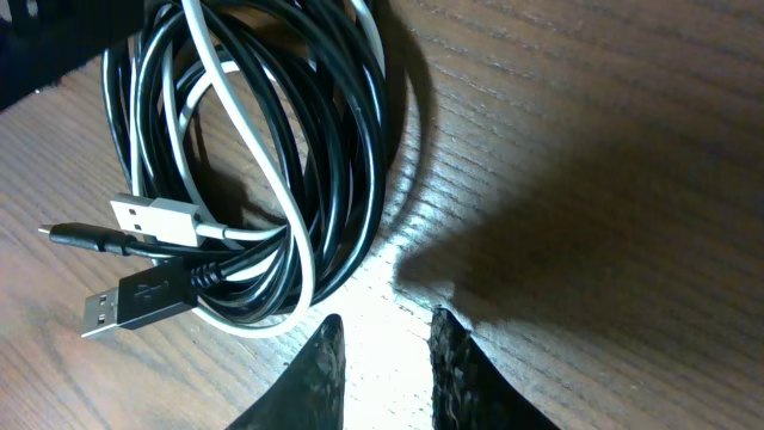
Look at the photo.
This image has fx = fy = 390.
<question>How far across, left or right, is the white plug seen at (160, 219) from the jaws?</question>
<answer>6.2 centimetres left to line up with the white plug seen at (160, 219).</answer>
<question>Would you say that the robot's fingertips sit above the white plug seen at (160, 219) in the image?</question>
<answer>No.</answer>
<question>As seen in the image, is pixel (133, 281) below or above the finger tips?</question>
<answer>Pixel (133, 281) appears above the finger tips in the image.</answer>
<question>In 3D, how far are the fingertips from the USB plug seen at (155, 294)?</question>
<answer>Roughly 6.4 centimetres.</answer>
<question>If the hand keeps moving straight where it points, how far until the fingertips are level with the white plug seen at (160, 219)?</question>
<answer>Something like 2.7 centimetres.</answer>
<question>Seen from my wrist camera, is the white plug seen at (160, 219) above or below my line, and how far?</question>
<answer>I'd say 2.4 centimetres up.</answer>
